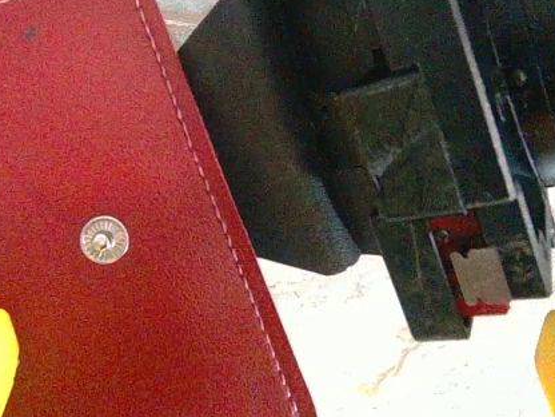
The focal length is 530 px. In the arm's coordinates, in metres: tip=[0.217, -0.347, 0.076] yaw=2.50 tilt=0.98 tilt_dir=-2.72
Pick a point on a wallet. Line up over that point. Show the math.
Wallet: at (14, 114)
Spot straight below the gripper: (235, 340)
Offset right in the picture ≈ -0.046 m
Offset up in the picture ≈ 0.041 m
Picture right, in the arm's axes = (cos(yaw), sin(yaw)) = (cos(2.50), sin(2.50)) = (-0.801, 0.598)
Picture up, in the arm's axes = (-sin(yaw), cos(yaw)) = (-0.598, -0.801)
Move = offset right * picture right + offset up * picture up = -0.046 * (-0.801, 0.598) + 0.041 * (-0.598, -0.801) = (0.012, -0.060) m
Target = tip + move = (0.217, -0.347) + (0.012, -0.060) = (0.229, -0.407) m
Length of the move = sqrt(0.012^2 + (-0.060)^2) = 0.061 m
Lined up before moving (within 0.02 m)? 0.061 >= 0.02, so no
